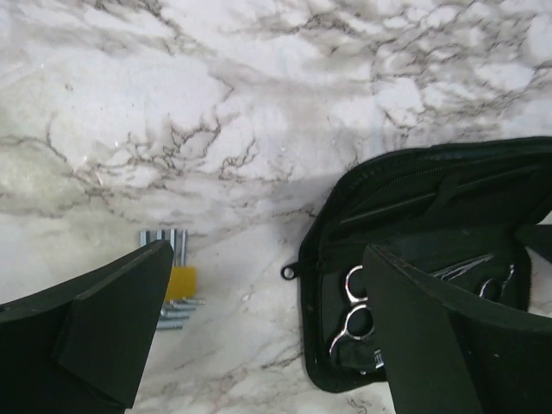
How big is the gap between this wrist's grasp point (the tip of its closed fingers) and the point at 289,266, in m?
0.083

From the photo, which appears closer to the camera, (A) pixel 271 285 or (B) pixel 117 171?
(B) pixel 117 171

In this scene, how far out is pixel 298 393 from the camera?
231 millimetres

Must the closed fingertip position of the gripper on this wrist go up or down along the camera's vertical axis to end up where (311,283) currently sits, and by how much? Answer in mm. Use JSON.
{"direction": "down", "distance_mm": 30}

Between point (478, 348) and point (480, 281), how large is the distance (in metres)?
0.253

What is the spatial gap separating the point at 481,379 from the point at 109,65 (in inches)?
8.70

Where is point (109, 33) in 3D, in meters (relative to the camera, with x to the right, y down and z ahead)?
(-0.098, -0.103, 0.193)

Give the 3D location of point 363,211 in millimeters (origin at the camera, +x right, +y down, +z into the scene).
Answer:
(51, 0, 201)

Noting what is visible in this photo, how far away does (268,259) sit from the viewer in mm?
225

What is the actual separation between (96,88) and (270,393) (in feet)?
0.716

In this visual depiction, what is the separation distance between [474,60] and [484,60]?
1.2 centimetres

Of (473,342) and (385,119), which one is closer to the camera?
(473,342)

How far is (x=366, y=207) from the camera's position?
0.652 feet

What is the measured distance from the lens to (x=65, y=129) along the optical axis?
0.185 meters

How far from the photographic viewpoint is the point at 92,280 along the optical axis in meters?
0.097

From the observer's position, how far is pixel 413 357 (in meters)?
0.095

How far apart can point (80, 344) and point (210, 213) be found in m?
0.133

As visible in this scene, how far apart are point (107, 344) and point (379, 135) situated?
225mm

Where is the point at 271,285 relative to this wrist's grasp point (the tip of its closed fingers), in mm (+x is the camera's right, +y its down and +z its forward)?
(2, 30, 76)

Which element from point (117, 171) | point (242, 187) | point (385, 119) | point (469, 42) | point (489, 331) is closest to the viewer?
point (489, 331)

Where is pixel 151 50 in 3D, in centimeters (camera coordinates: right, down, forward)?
(-7.6, -9.6, 20.1)

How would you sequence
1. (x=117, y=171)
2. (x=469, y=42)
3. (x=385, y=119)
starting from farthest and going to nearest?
(x=469, y=42) > (x=385, y=119) > (x=117, y=171)

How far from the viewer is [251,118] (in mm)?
222

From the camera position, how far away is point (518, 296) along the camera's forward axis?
29.4 cm

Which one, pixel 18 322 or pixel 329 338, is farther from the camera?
pixel 329 338

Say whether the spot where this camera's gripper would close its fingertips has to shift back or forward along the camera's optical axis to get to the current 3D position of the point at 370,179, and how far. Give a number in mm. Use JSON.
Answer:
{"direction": "forward", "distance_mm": 29}

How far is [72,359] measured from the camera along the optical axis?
8.1 cm
